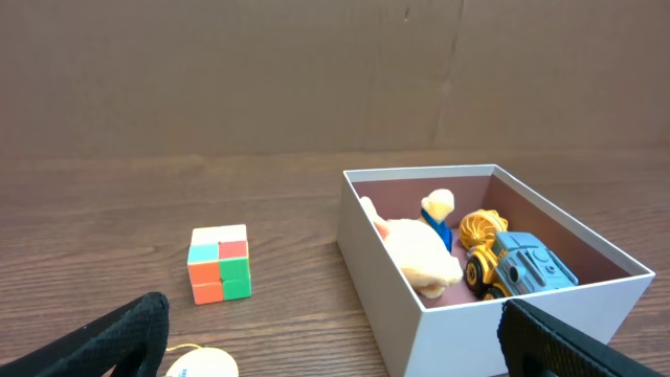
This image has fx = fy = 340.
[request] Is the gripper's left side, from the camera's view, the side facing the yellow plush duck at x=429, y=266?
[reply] no
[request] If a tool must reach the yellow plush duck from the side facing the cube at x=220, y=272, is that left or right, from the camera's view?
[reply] left
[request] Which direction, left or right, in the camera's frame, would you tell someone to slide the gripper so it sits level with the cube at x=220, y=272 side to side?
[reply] left
